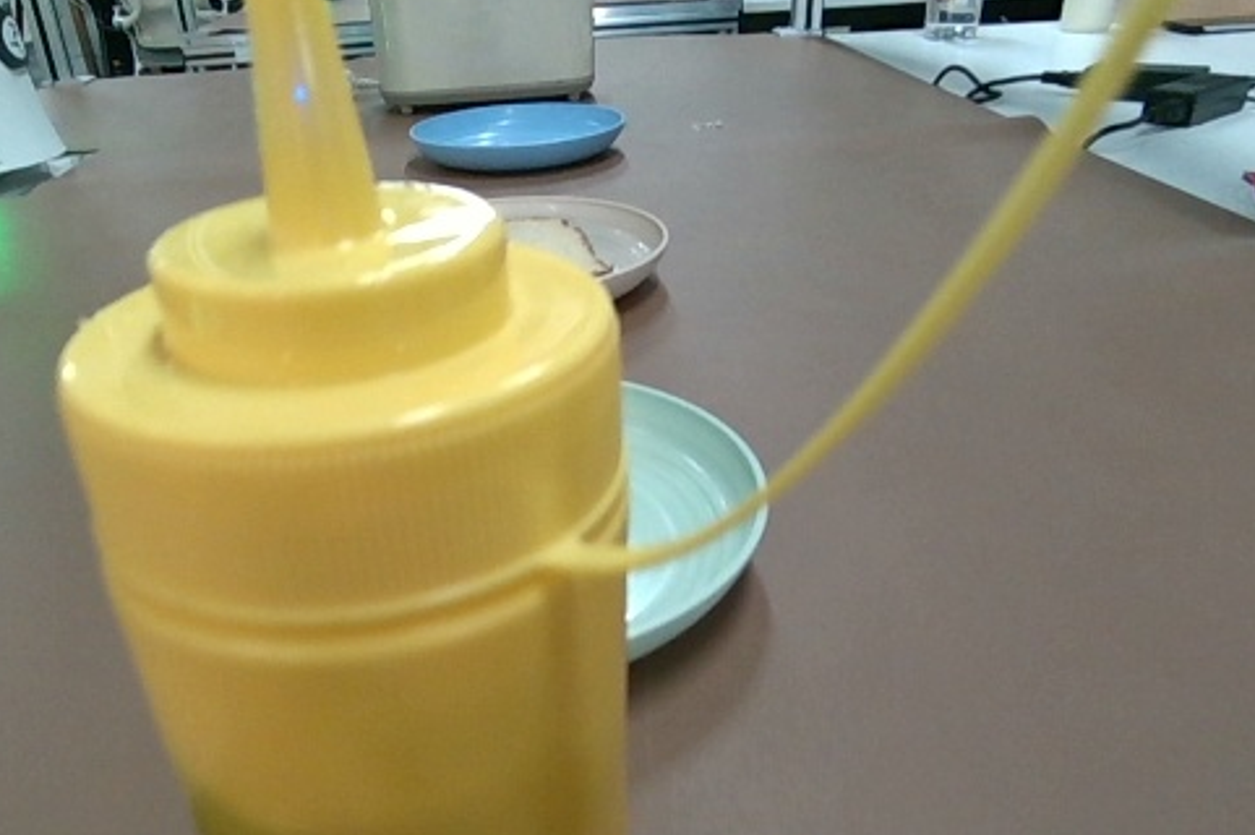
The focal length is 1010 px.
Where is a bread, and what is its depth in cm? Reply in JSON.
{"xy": [557, 228], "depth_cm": 65.4}
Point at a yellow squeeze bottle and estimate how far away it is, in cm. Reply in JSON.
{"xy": [348, 424], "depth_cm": 8.7}
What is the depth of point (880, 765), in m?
0.267
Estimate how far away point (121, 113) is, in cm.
128.4
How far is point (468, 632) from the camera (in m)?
0.099
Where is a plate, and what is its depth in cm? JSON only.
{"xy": [533, 134], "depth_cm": 93.6}
